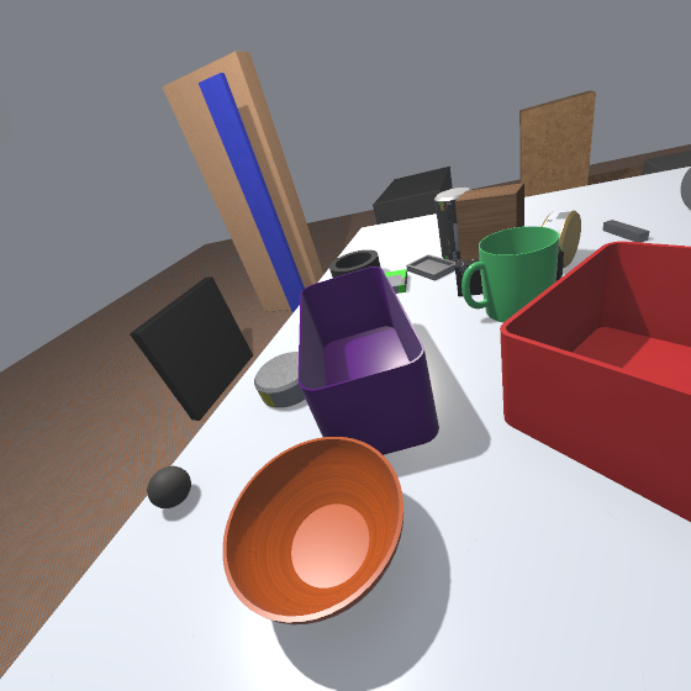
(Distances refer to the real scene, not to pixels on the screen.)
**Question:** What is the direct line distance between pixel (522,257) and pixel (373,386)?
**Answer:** 257 millimetres

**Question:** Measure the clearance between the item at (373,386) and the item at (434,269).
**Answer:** 155 millimetres

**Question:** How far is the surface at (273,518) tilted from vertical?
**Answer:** 42°

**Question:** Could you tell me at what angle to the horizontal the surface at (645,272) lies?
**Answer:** 90°

